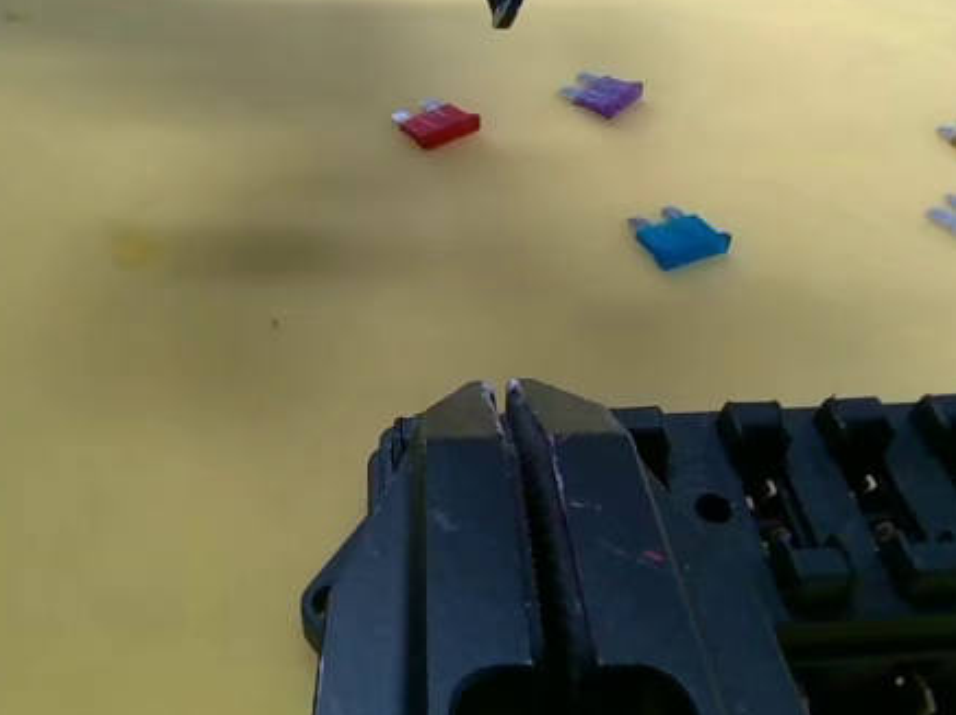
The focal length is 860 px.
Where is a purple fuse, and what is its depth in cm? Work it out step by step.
Position in the image: (604, 95)
Opposite edges: (563, 89), (634, 102)
Size in pixels = √((634 - 563)² + (102 - 89)²) = 72 px
Physical size ≈ 2.0 cm
Depth = focal length · physical size / size in pixels = 860 · 2.0 / 72 = 23.9 cm
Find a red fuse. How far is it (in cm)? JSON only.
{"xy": [438, 123], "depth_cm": 22.4}
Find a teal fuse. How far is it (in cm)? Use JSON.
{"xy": [681, 237], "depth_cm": 19.7}
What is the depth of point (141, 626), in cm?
12.6
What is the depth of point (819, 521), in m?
0.118
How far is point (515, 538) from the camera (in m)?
0.067
